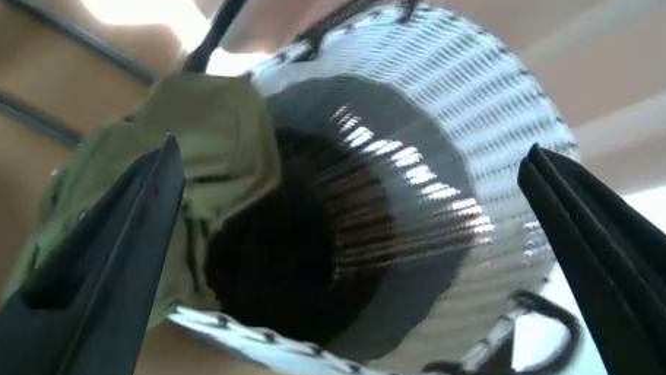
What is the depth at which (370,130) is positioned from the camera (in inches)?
26.28

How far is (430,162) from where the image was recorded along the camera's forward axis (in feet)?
2.125

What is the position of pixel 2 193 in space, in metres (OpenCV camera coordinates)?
(-0.443, 0.008, 0.619)

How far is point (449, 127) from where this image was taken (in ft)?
2.010

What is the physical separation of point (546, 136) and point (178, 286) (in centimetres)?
43.4

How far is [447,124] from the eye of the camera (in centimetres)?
61.2

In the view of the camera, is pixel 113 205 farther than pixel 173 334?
No

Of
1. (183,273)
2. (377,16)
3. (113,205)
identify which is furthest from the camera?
(377,16)

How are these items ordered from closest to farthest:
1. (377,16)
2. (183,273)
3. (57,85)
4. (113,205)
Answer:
(113,205)
(183,273)
(377,16)
(57,85)

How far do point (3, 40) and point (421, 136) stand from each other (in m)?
0.598

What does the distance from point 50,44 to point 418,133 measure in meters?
0.551

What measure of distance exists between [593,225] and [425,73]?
0.476 m

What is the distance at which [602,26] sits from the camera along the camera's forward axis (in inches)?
23.99

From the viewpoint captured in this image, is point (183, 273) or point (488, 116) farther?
point (488, 116)

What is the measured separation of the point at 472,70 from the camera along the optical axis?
21.26 inches

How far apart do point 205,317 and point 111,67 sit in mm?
570

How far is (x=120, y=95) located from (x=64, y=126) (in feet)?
0.312

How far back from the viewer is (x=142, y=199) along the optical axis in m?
0.122

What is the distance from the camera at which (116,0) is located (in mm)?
745

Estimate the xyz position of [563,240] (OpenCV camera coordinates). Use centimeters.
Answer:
(6.3, 1.4, 13.1)

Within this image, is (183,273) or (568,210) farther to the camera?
(183,273)

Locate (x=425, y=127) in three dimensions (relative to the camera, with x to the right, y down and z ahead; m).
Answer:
(0.124, -0.080, 0.632)

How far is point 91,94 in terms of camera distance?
70.3 centimetres
